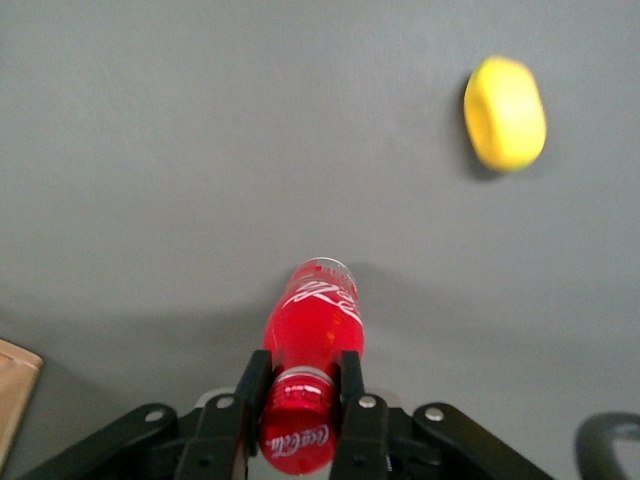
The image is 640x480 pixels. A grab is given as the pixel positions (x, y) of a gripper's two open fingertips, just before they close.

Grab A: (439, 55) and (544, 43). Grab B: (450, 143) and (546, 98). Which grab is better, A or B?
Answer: B

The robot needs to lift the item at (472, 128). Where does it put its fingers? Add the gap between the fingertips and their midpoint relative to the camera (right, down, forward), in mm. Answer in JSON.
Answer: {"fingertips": [[448, 121], [546, 118]], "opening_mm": 82, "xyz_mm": [142, -99, 314]}

